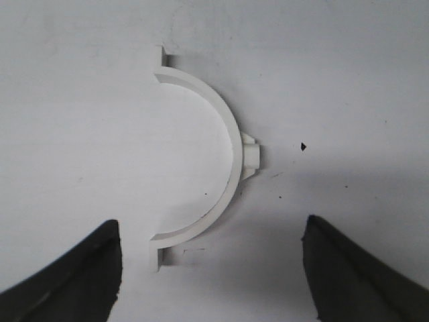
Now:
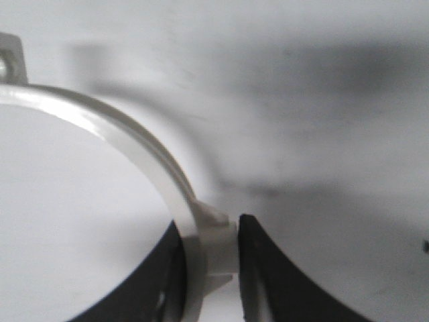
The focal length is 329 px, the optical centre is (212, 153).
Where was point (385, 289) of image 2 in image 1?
[280, 174]
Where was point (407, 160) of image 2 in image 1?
[288, 95]
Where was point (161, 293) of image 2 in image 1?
on the gripper
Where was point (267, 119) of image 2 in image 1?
[212, 70]
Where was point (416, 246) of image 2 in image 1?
[297, 146]
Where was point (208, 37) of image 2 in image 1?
[181, 25]
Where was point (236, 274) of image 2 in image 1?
on the gripper
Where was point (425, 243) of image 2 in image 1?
[301, 144]
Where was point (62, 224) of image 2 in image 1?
[83, 129]
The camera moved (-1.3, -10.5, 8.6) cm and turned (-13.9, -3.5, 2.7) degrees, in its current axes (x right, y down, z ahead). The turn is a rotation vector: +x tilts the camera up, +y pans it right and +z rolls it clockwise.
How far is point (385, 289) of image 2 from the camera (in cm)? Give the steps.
Match in image 1: (280, 174)
Lens distortion: small
Without the rotation = (280, 174) rotated by (13.9, 3.5, -2.7) degrees = (302, 89)
Parallax in y = 89 - 289 = -200 px
Pixels from centre = 89 - 153 = -64 px
Depth = (focal length * move down - pixels from centre * move ahead) / parallax = (329 * (-10.5) - (-64) * 8.6) / (-200) = (-3454.5 - (-550.4)) / (-200) = -2904.1 / (-200) = 14.5 cm
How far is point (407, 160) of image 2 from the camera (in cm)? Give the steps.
Match in image 1: (288, 95)
Lens distortion: small
Without the rotation = (288, 95) rotated by (13.9, 3.5, -2.7) degrees = (311, 1)
Parallax in y = 1 - 160 = -159 px
Pixels from centre = 1 - 153 = -152 px
Depth = (focal length * move down - pixels from centre * move ahead) / parallax = (329 * (-10.5) - (-152) * 8.6) / (-159) = (-3454.5 - (-1307.2)) / (-159) = -2147.3 / (-159) = 13.5 cm
